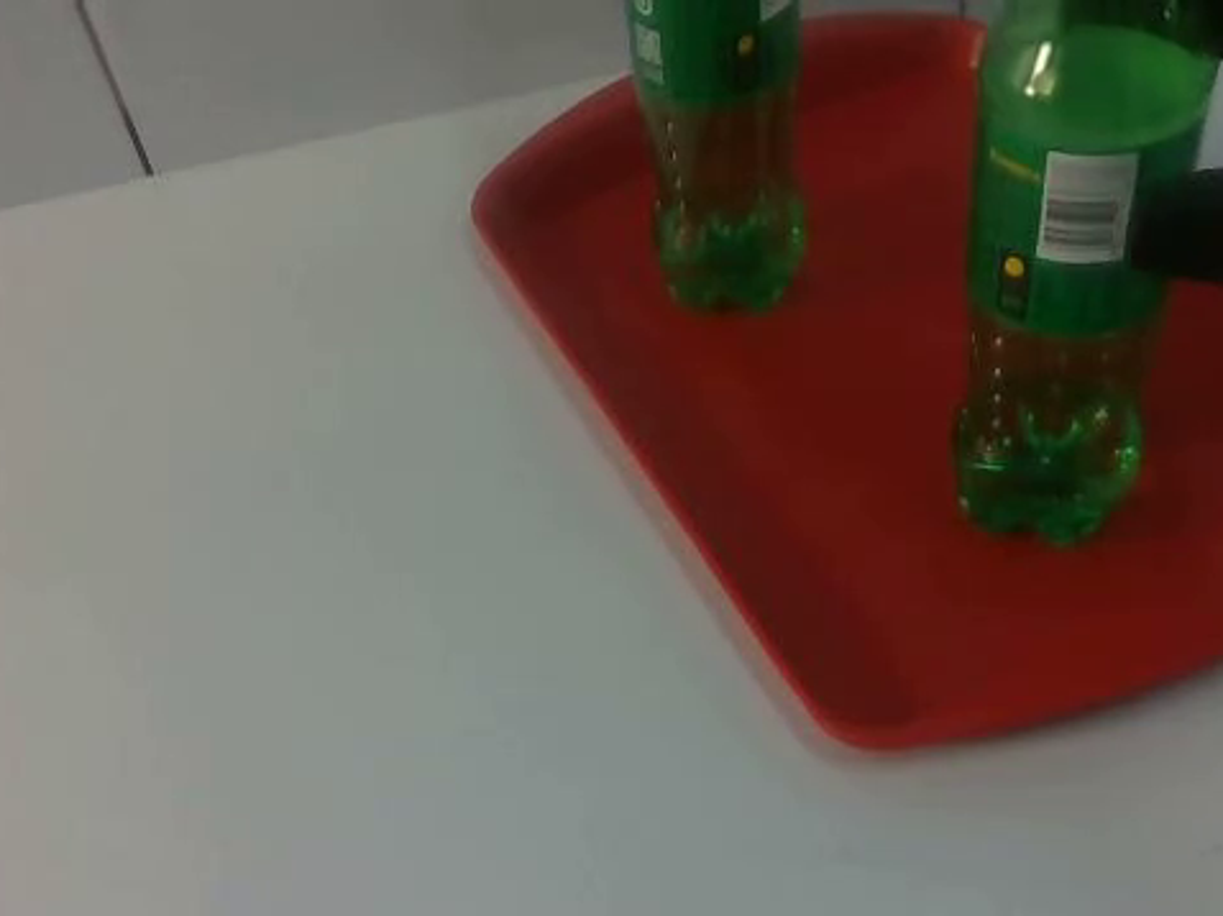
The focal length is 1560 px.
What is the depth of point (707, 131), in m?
0.560
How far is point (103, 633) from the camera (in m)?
0.548
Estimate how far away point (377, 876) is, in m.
0.474
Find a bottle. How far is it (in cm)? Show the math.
Pixel: (715, 62)
Opposite edges: (654, 155), (795, 152)
Apparent size = √((795 - 654)² + (155 - 152)²) = 141 px
Real size ≈ 5.3 cm
Distance = focal length · real size / apparent size = 1560 · 5.3 / 141 = 58.6 cm
